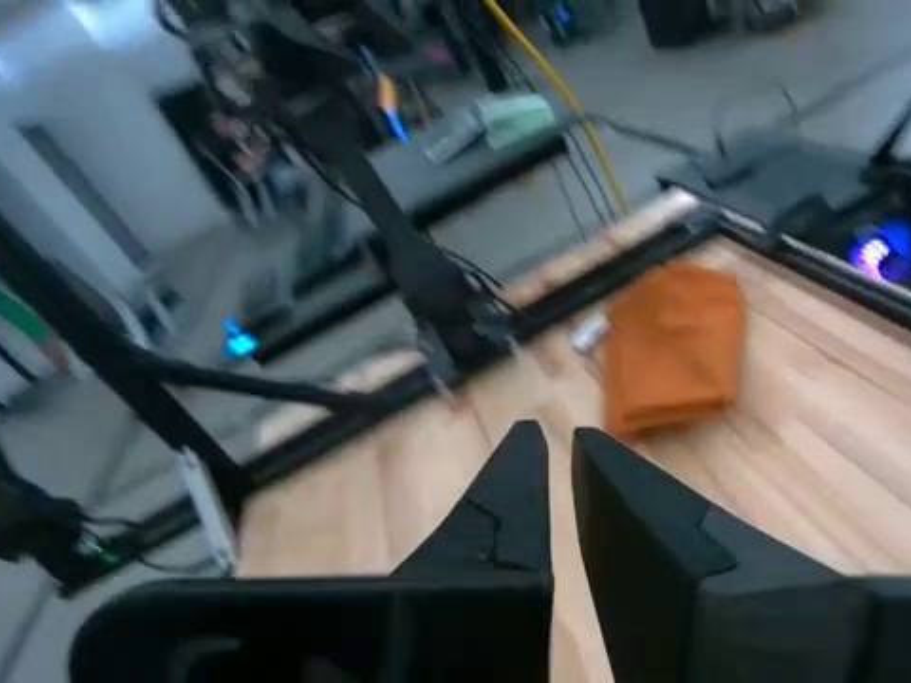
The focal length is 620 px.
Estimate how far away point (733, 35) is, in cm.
423.0
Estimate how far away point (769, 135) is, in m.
1.386
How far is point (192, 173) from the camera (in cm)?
475.6
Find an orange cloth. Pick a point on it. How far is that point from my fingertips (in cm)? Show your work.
Where the fingertips would meet: at (548, 451), depth ≈ 10.9 cm
Orange cloth: at (674, 351), depth ≈ 62.8 cm
Forward = object depth - fingertip depth = 62.8 - 10.9 = 51.9 cm
Right of the fingertips ≈ 18.0 cm
Down from the fingertips ≈ -1.3 cm
Distance = √(forward² + right² + down²) = √(51.9² + 18.0² + (-1.3)²) = 54.9 cm
